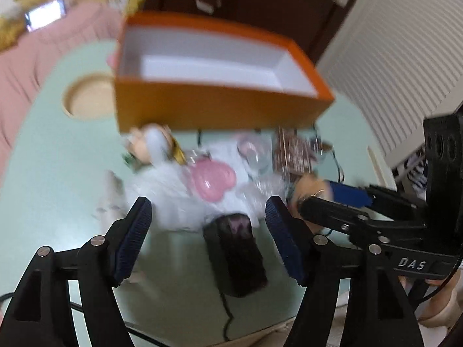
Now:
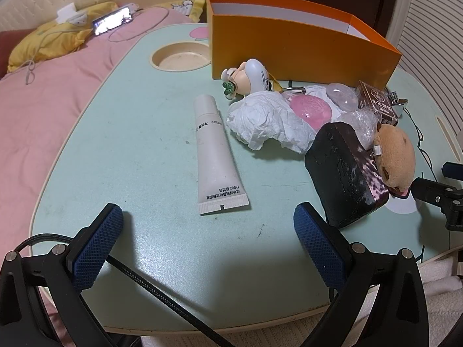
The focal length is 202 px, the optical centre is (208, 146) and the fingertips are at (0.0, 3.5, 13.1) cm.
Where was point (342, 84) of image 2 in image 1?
[257, 137]
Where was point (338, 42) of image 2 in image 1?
[257, 96]
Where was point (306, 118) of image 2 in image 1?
[203, 191]
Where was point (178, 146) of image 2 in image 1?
[86, 219]
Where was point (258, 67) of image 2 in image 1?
[159, 140]
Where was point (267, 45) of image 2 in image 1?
[175, 103]
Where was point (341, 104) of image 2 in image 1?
[252, 161]
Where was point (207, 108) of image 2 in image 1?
[106, 190]
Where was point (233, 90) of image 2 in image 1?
[133, 162]
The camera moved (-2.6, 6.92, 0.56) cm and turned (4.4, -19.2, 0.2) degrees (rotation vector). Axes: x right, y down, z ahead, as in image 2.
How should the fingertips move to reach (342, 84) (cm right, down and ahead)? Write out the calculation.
In image 1: (257, 137)
Lens distortion: too large to triangulate
Estimated depth ≈ 17.2 cm
Right of the camera ≈ 14.2 cm
Down from the camera ≈ -6.5 cm
Offset = (right, down, depth) - fingertips = (14.2, -6.5, 17.2) - (0.0, 3.5, 13.1) = (14.2, -10.0, 4.1) cm
Would closing now pinch that exact spot? no
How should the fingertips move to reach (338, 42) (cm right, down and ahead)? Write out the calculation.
In image 1: (257, 96)
Lens distortion: too large to triangulate
Estimated depth ≈ 14.5 cm
Right of the camera ≈ 12.5 cm
Down from the camera ≈ -10.1 cm
Offset = (right, down, depth) - fingertips = (12.5, -10.1, 14.5) - (0.0, 3.5, 13.1) = (12.5, -13.6, 1.4) cm
Would closing now pinch that exact spot? no
